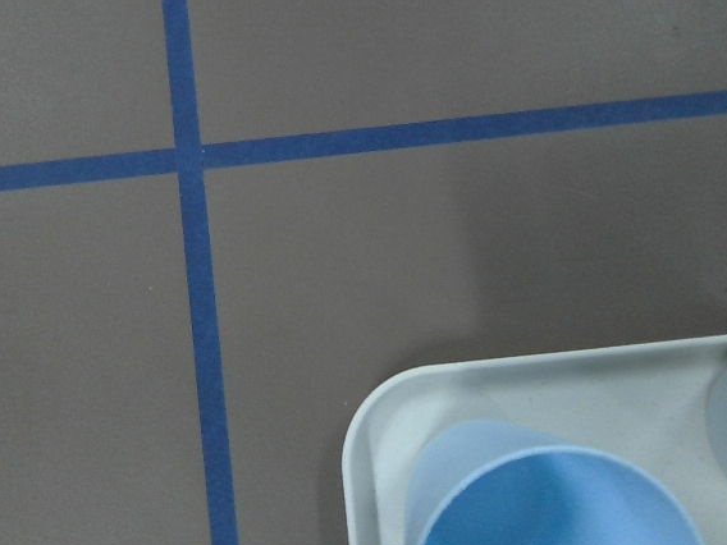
How far does the camera sit from the point at x=301, y=62? Use centimetres. Around 26.3 centimetres
How far is the point at x=321, y=293 from where the picture was taken? Use centimetres. Around 25.4 centimetres
Give me the direct distance from the point at x=321, y=293 to the point at x=645, y=376. Use centimetres. Around 14.4 centimetres
Find the distance between the point at x=519, y=271 and the camera. Use centimetres. Around 26.2 centimetres
